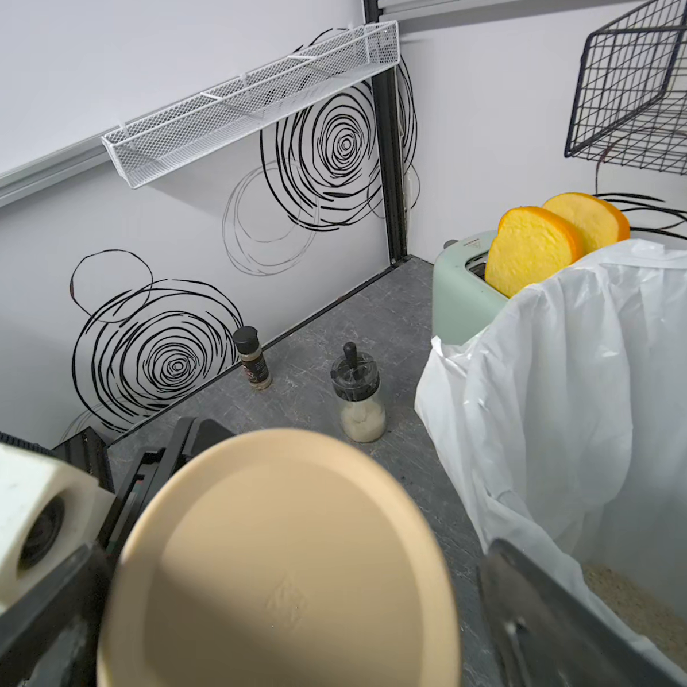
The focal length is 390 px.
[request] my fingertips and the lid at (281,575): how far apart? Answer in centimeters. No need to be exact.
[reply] 1
